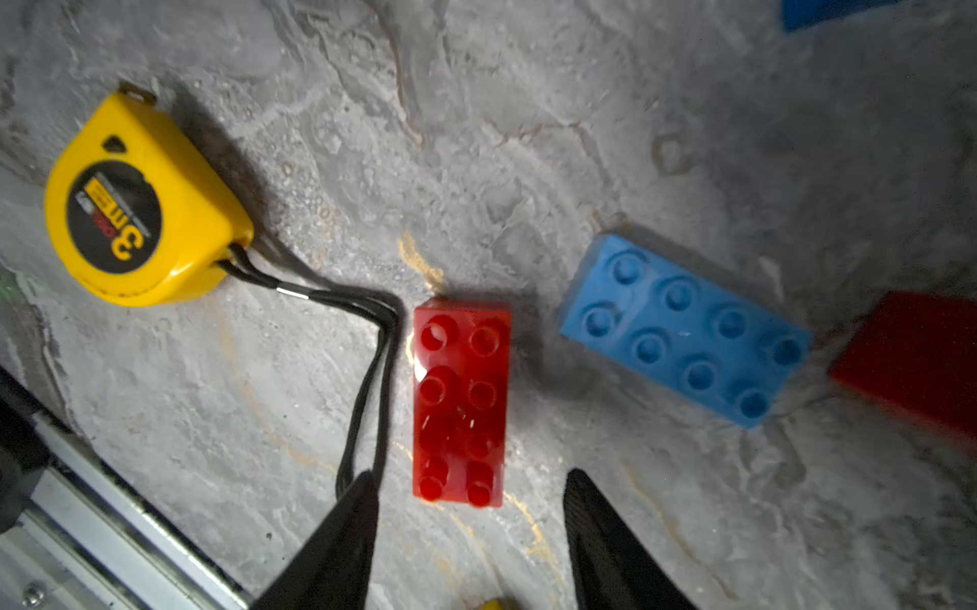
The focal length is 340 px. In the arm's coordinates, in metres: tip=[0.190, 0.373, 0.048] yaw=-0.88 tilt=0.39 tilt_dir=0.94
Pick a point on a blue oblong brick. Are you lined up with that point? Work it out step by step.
Blue oblong brick: pixel (681, 327)
Spot straight below the gripper: (481, 455)
Offset right in the picture ≈ 0.059 m
Offset up in the picture ≈ 0.042 m
Picture right, in the arm's axes = (cos(yaw), sin(yaw)) = (cos(-0.88), sin(-0.88)) = (0.637, -0.771)
Picture up, in the arm's axes = (-sin(yaw), cos(yaw)) = (0.771, 0.637)
Move = offset right * picture right + offset up * picture up = 0.059 * (0.637, -0.771) + 0.042 * (0.771, 0.637) = (0.070, -0.019) m
Target = tip + move = (0.190, 0.373) + (0.070, -0.019) = (0.260, 0.354) m
Length of the move = sqrt(0.070^2 + (-0.019)^2) = 0.073 m
Lined up (within 0.02 m)? 0.073 >= 0.02, so no
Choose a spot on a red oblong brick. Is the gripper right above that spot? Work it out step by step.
Red oblong brick: pixel (460, 401)
Spot straight below the gripper: (481, 455)
Offset right in the picture ≈ -0.007 m
Offset up in the picture ≈ 0.016 m
Picture right, in the arm's axes = (cos(yaw), sin(yaw)) = (cos(-0.88), sin(-0.88)) = (0.637, -0.771)
Picture up, in the arm's axes = (-sin(yaw), cos(yaw)) = (0.771, 0.637)
Move = offset right * picture right + offset up * picture up = -0.007 * (0.637, -0.771) + 0.016 * (0.771, 0.637) = (0.008, 0.016) m
Target = tip + move = (0.190, 0.373) + (0.008, 0.016) = (0.198, 0.389) m
Length of the move = sqrt(0.008^2 + 0.016^2) = 0.018 m
Lined up (within 0.02 m)? 0.018 < 0.02, so yes
